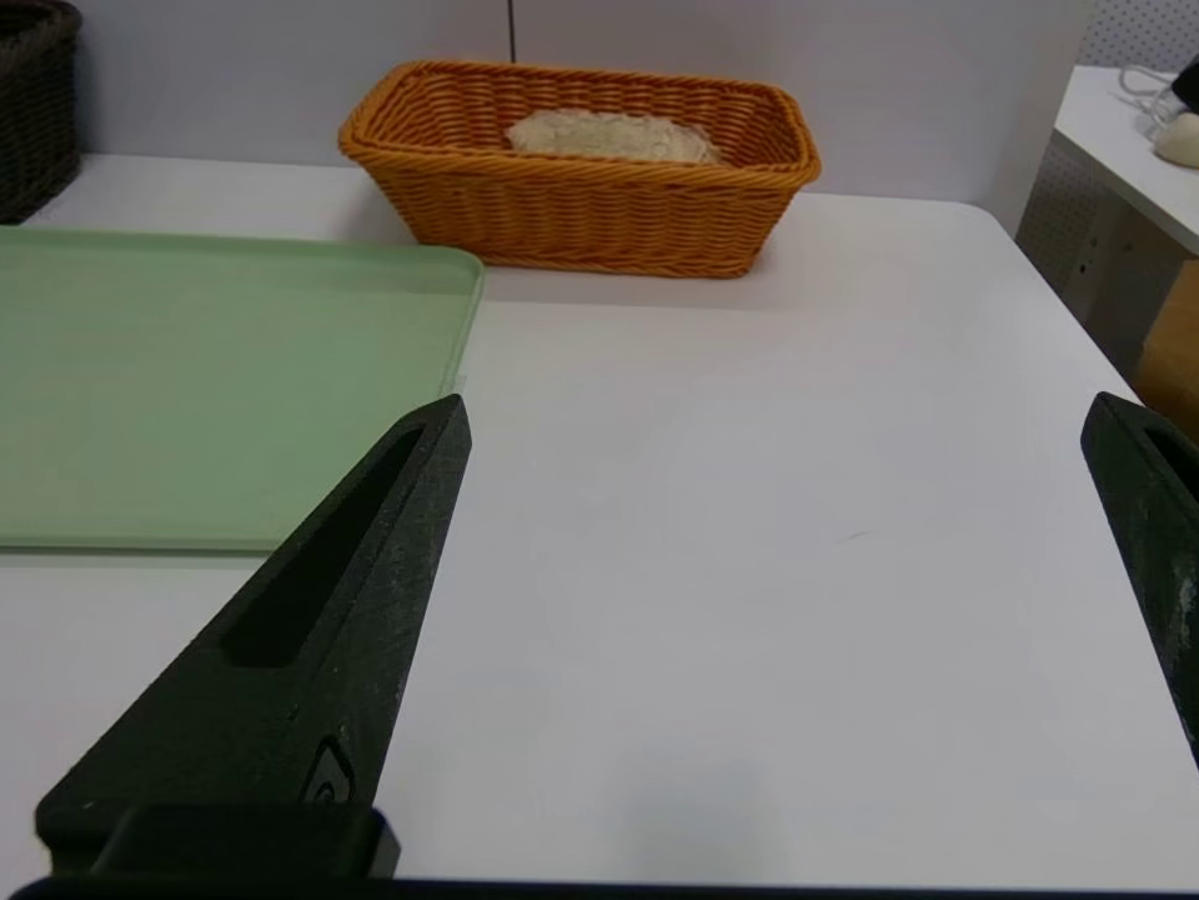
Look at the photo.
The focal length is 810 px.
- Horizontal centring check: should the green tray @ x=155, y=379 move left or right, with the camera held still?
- Right
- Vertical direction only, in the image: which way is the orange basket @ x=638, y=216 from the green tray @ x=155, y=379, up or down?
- Up
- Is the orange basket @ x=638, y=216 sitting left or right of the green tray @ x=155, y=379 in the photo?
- Right
